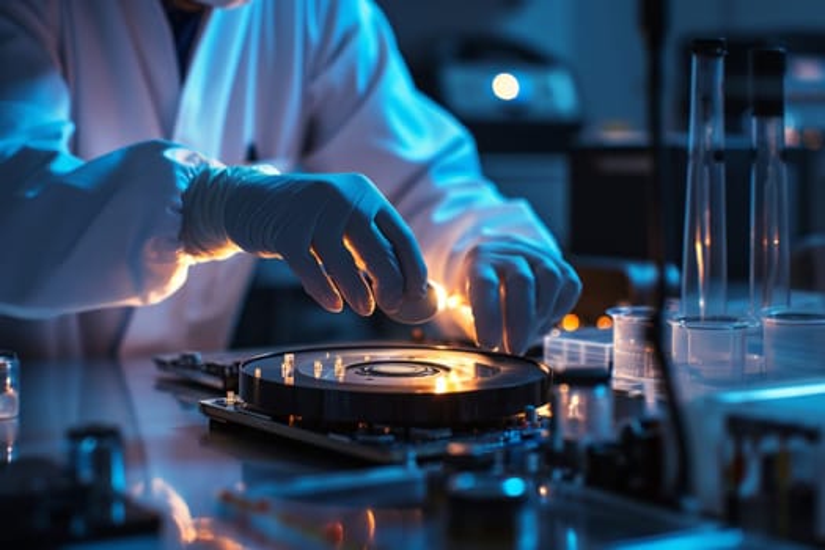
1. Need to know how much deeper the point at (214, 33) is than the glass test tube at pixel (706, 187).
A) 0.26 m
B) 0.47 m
B
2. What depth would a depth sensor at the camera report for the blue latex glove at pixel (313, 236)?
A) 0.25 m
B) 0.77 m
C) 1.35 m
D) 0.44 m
C
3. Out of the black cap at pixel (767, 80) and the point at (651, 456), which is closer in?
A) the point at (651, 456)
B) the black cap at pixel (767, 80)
A
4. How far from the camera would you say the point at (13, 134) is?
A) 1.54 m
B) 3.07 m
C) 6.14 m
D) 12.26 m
A
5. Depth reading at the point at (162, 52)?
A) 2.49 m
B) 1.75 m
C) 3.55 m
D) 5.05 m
B
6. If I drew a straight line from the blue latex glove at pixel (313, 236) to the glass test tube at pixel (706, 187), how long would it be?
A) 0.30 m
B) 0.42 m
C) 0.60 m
A
